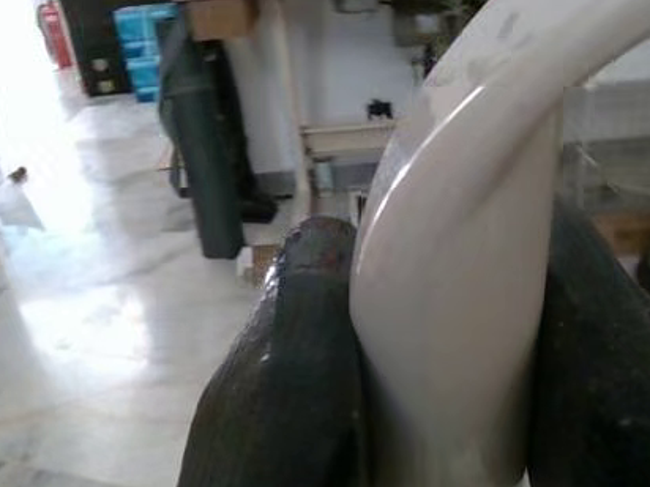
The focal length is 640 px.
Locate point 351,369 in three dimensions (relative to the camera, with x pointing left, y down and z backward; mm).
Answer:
(-3, 12, -62)

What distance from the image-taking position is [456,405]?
0.065 metres

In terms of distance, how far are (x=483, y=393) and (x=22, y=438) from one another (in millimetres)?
1315

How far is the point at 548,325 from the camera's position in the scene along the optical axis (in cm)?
6.4

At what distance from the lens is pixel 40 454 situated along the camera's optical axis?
1156 millimetres

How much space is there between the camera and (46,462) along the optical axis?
44.82 inches

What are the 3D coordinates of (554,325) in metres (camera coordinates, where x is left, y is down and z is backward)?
(-0.023, 0.008, -0.062)

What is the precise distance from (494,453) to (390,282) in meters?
0.028

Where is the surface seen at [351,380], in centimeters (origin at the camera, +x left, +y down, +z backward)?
(-0.3, 1.3, -6.1)

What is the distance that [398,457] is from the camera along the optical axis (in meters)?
0.070

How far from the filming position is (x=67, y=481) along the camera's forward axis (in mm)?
1093

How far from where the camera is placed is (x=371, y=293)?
6.0 centimetres

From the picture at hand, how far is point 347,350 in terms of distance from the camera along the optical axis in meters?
0.063

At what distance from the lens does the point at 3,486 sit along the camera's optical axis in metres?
1.098
